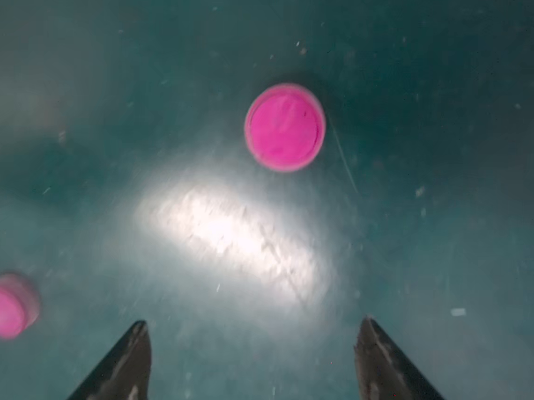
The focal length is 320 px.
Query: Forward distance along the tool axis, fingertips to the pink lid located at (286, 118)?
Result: 5.8 cm.
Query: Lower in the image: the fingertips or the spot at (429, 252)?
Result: The fingertips.
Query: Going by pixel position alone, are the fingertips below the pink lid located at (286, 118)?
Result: Yes.
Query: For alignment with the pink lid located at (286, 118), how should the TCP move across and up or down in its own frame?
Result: Right 1.5 cm / up 4.5 cm.
